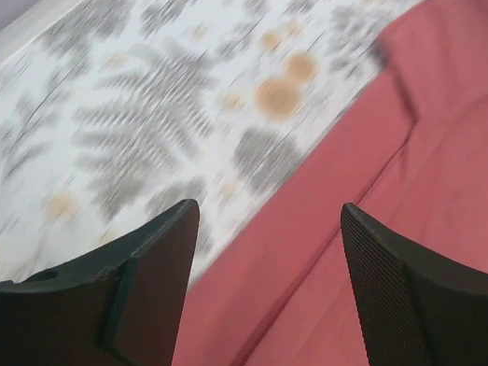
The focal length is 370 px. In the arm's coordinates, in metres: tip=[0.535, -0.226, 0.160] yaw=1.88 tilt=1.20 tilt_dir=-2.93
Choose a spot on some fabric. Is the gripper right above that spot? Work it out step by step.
Fabric: pixel (454, 147)
Where the gripper would land: (224, 243)
Gap right in the picture ~ 0.220 m
Gap up in the picture ~ 0.097 m
Picture right, in the arm's axes = (cos(yaw), sin(yaw)) = (cos(1.88), sin(1.88)) = (-0.304, 0.953)
Picture up, in the arm's axes = (-sin(yaw), cos(yaw)) = (-0.953, -0.304)
Move = gap right * picture right + gap up * picture up = 0.220 * (-0.304, 0.953) + 0.097 * (-0.953, -0.304) = (-0.159, 0.180) m
Goal = tip + move = (0.535, -0.226) + (-0.159, 0.180) = (0.376, -0.046) m
Length of the move = sqrt((-0.159)**2 + 0.180**2) = 0.240 m
Lined up (within 0.02 m)? 0.240 >= 0.02, so no
